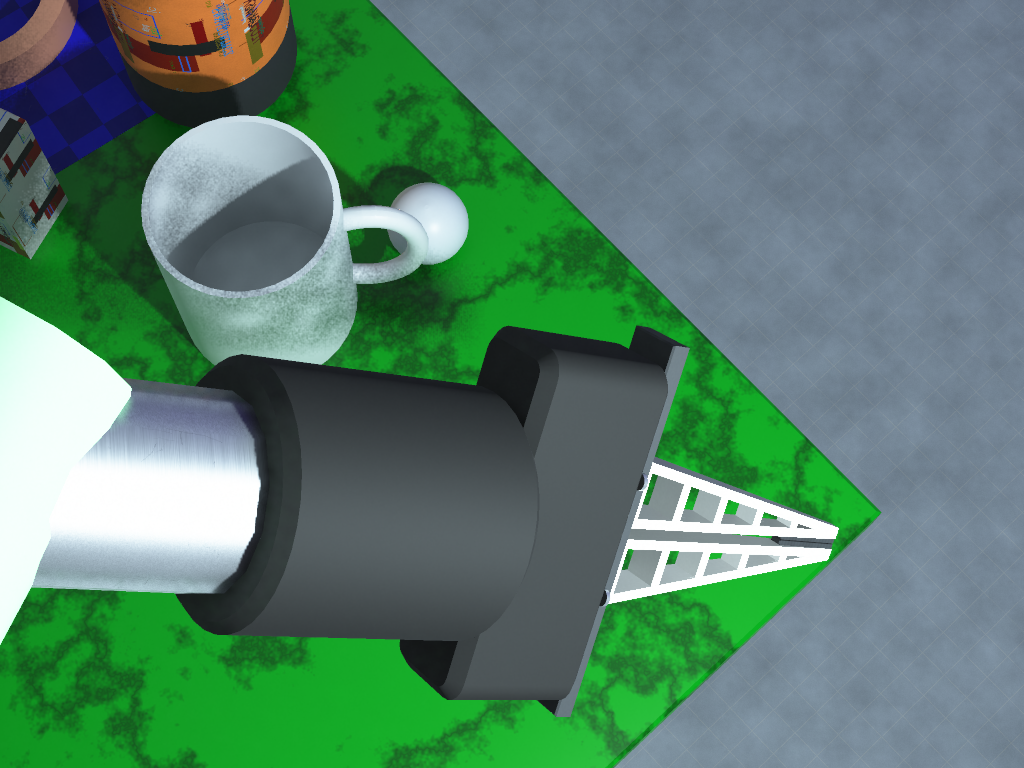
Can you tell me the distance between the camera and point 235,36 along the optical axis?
837 millimetres

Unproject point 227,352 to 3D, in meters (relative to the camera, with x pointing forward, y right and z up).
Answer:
(0.837, -0.132, 0.015)

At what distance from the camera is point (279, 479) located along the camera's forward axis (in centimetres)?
40.2

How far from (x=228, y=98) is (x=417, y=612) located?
1.665 feet

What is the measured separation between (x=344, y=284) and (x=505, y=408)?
388 mm

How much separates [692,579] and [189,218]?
0.408m

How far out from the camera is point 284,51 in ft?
2.930

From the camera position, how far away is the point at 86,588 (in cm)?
40.1

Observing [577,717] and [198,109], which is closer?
[577,717]

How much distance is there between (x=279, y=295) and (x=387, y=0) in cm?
120.7

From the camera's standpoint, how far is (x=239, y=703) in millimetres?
822

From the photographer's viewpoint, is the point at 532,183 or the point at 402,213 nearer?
the point at 402,213

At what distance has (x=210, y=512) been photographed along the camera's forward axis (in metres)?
0.397

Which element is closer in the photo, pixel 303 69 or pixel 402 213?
pixel 402 213

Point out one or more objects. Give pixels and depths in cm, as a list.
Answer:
- mug (258, 235): 89.0 cm

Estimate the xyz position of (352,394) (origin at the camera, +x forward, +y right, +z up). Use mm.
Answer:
(422, -37, -2)

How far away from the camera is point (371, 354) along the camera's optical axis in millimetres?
876

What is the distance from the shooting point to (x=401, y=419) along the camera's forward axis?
42.5 centimetres
